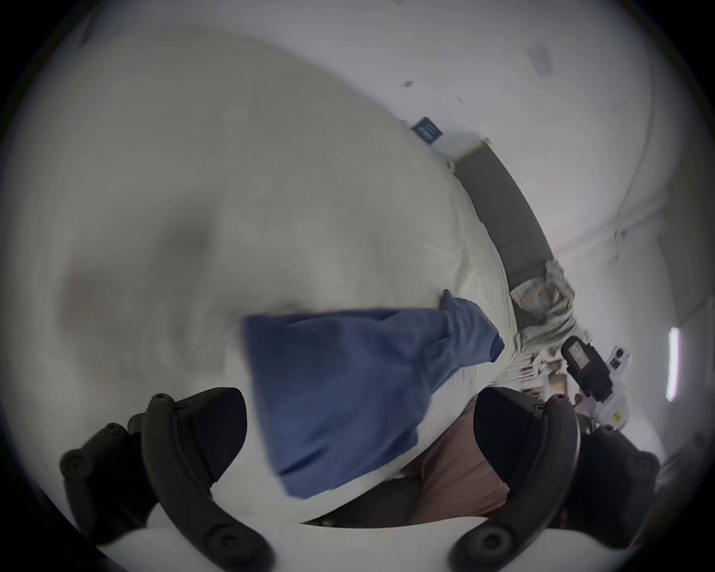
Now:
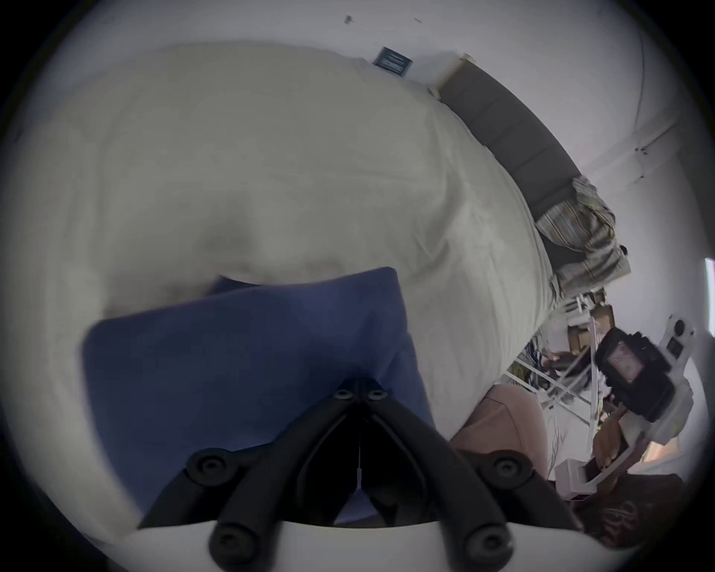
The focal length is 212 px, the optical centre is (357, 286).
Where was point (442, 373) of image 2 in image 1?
[456, 372]
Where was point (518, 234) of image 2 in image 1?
[496, 297]
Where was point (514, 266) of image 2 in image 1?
[491, 319]
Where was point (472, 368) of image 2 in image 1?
[468, 375]
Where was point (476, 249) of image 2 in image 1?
[473, 302]
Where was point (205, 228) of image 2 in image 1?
[369, 251]
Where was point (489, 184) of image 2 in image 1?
[483, 257]
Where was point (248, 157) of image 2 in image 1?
[380, 209]
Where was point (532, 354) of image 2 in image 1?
hidden
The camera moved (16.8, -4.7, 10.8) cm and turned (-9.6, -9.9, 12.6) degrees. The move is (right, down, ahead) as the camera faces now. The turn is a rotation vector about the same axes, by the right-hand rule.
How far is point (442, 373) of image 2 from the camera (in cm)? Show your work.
In image 1: (456, 372)
Lens distortion: too large to triangulate
Depth ≈ 22.0 cm
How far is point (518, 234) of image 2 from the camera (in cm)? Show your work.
In image 1: (496, 297)
Lens distortion: too large to triangulate
Depth ≈ 46.7 cm
